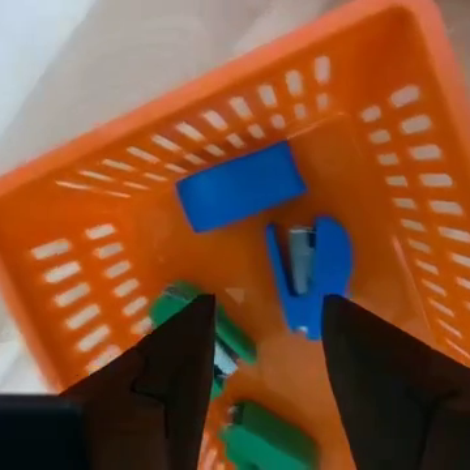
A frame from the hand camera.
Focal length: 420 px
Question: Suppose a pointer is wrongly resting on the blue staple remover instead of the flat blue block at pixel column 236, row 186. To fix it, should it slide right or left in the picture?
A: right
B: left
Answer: B

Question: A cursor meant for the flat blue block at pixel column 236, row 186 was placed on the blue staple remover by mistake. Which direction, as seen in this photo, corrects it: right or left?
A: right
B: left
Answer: B

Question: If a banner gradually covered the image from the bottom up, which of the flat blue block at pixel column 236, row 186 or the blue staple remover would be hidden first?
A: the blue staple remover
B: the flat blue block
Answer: A

